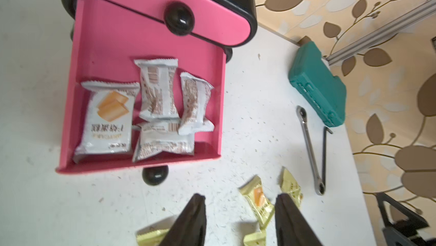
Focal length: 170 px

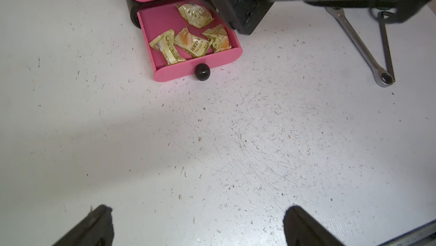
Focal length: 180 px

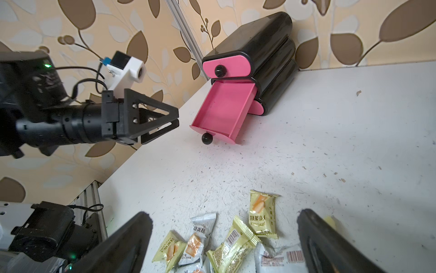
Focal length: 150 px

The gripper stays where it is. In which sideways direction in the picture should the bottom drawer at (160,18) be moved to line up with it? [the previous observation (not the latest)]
Right

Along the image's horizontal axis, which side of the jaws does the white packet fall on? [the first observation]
Left

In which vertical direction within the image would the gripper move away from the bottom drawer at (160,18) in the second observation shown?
Down

